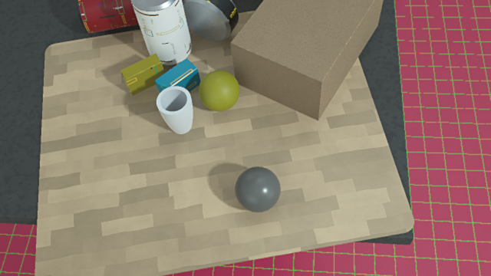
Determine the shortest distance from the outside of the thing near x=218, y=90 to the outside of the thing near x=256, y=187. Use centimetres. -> ~10.3 cm
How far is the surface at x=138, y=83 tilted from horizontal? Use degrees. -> ~90°
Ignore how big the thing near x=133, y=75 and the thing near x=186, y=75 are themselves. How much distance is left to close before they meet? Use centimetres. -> ~1.7 cm
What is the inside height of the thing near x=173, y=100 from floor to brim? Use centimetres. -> ~5.8 cm
